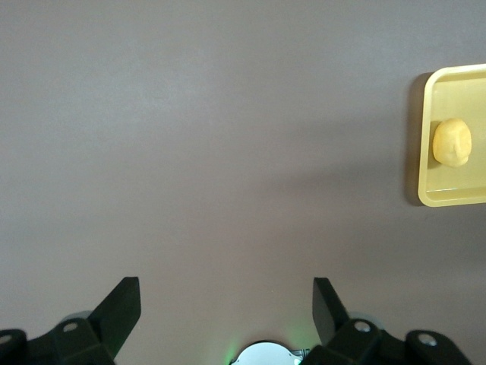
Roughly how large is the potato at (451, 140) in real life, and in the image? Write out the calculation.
True span ≈ 8.8 cm
Opposite edges: (451, 119), (451, 166)
Span in pixels = 166 - 119 = 47 px
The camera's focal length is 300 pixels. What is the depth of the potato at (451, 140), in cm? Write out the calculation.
Depth = focal length × true span / span in pixels = 300 × 8.8 / 47 = 56.2 cm
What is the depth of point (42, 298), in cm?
68.0
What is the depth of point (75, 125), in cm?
57.8
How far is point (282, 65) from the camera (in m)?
0.543
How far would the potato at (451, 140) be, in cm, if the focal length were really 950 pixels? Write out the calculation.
Depth = focal length × true span / span in pixels = 950 × 8.8 / 47 = 177.9 cm
